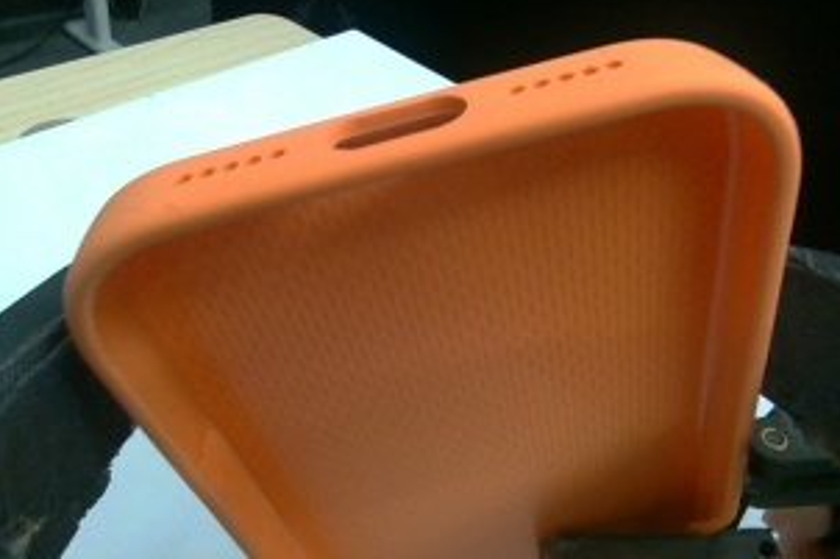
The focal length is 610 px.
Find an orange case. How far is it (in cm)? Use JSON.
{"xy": [421, 304], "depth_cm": 8.1}
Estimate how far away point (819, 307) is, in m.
0.076
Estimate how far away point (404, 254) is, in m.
0.076
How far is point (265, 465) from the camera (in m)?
0.093
